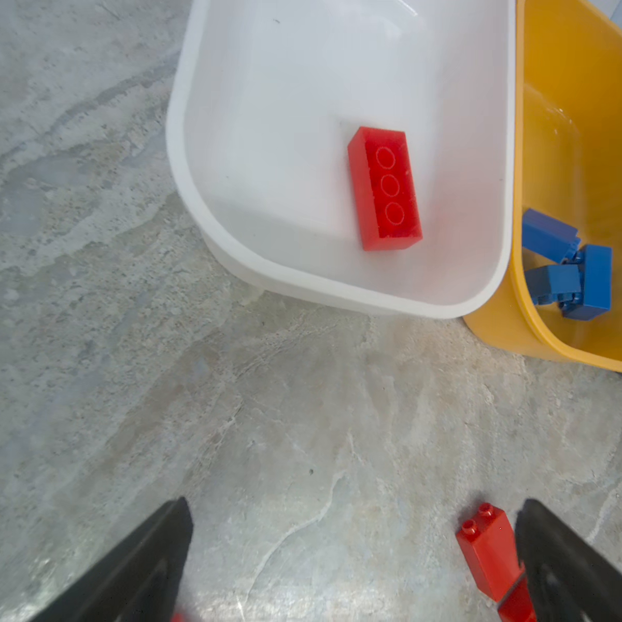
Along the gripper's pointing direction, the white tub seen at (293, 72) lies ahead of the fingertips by nineteen centimetres.
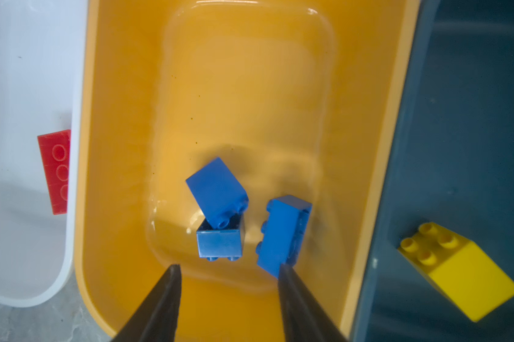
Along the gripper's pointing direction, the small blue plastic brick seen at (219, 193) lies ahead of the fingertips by six centimetres.
